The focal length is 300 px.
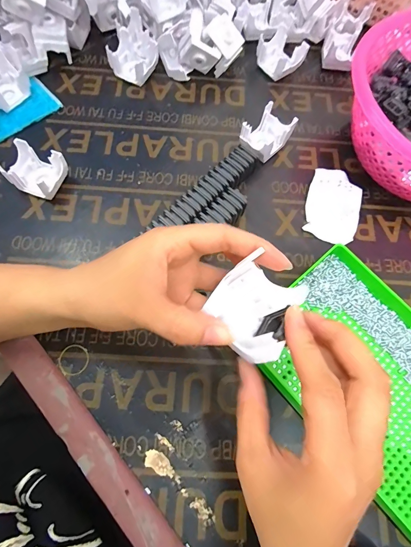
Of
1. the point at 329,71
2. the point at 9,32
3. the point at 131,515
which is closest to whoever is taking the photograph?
the point at 131,515

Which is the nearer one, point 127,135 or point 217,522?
point 217,522

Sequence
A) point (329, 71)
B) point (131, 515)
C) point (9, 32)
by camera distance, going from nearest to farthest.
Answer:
1. point (131, 515)
2. point (9, 32)
3. point (329, 71)

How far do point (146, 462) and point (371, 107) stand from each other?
0.427 m

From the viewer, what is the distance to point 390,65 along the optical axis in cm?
39.0

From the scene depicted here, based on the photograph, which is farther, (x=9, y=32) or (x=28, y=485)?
(x=9, y=32)

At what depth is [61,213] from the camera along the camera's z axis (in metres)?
0.343

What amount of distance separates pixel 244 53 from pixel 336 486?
0.540 meters

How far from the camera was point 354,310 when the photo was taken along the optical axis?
315 mm

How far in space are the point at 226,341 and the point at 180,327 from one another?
0.087 feet

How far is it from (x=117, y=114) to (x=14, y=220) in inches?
7.65

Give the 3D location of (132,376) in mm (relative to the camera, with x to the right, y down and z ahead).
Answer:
(-73, 102, 292)

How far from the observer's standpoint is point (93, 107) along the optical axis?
0.399m

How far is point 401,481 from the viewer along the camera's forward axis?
0.271m

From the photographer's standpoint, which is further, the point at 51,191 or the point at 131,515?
the point at 51,191

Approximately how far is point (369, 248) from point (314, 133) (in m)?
0.177

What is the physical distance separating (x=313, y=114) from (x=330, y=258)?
231 mm

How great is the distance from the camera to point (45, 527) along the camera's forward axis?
0.232 meters

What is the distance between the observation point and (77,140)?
1.237 ft

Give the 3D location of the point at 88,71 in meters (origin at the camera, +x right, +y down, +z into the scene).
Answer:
(-0.167, -0.288, 0.417)

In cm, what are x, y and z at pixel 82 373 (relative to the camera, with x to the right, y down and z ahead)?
(-12.1, 9.8, 28.7)

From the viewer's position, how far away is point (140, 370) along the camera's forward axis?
29.4 centimetres

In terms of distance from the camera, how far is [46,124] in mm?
381
